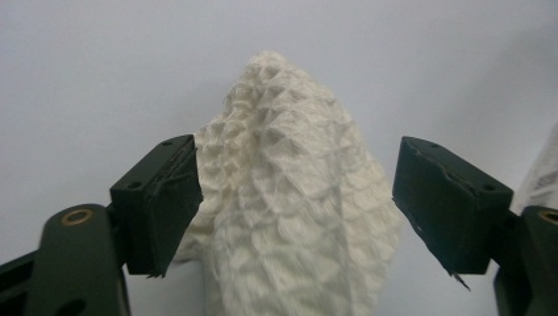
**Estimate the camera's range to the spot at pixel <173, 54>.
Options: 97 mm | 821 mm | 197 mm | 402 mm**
197 mm

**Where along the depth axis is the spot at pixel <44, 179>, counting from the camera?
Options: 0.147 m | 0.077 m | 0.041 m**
0.147 m

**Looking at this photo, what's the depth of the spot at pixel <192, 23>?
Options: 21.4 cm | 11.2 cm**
21.4 cm

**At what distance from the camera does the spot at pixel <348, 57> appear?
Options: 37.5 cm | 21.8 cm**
21.8 cm

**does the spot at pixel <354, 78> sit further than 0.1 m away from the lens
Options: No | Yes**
Yes

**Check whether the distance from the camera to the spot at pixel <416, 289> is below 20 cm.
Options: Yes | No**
Yes

